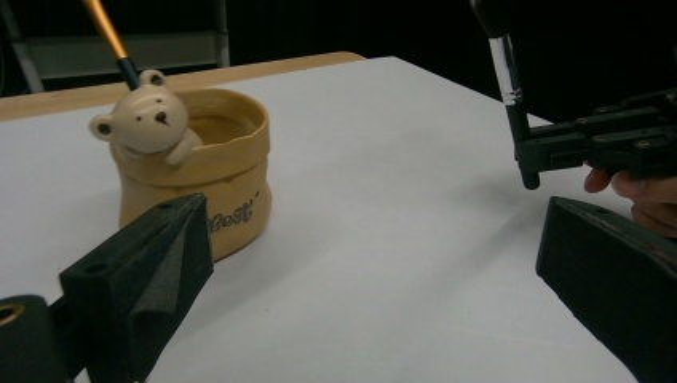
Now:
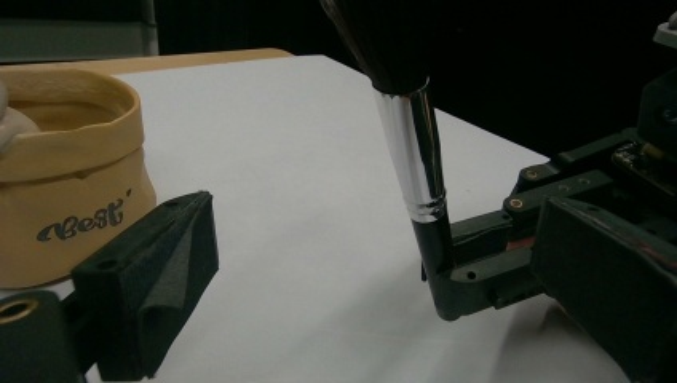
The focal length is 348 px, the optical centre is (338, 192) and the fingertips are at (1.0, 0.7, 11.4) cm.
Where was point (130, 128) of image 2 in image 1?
[262, 139]
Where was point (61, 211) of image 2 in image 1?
[213, 209]
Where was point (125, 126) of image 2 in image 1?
[259, 138]
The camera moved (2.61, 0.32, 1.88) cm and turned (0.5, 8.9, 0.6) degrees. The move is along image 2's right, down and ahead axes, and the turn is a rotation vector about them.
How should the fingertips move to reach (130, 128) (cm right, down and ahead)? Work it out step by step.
In image 1: (262, 139)
Lens distortion: small
Corrected for the turn = (262, 139) rotated by (-0.5, -8.9, -0.6) degrees = (202, 141)
Parallax in x = 202 − 130 = 72 px
Pixels from centre = 202 − 338 = -136 px
Depth = (focal length × move right − pixels from centre × move ahead) / parallax = (348 × 2.61 − (-136) × 1.88) / 72 = (908.28 − (-255.68)) / 72 = 1163.96 / 72 = 16.2 cm
Right of the camera ≈ -9.9 cm
Down from the camera ≈ -3.0 cm
Offset = (right, down, depth) − fingertips = (-9.9, -3.0, 16.2) − (1.0, 0.7, 11.4) = (-10.9, -3.7, 4.8) cm
Between the fingers? no
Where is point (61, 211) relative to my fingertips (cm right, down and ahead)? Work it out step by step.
In image 1: (213, 209)
Lens distortion: small
Corrected for the turn = (213, 209) rotated by (-0.5, -8.9, -0.6) degrees = (148, 215)
Parallax in x = 148 − 61 = 87 px
Pixels from centre = 148 − 338 = -190 px
Depth = (focal length × move right − pixels from centre × move ahead) / parallax = (348 × 2.61 − (-190) × 1.88) / 87 = (908.28 − (-357.2)) / 87 = 1265.48 / 87 = 14.5 cm
Right of the camera ≈ -11.7 cm
Down from the camera ≈ 0.8 cm
Offset = (right, down, depth) − fingertips = (-11.7, 0.8, 14.5) − (1.0, 0.7, 11.4) = (-12.7, 0.1, 3.1) cm
Between the fingers? no
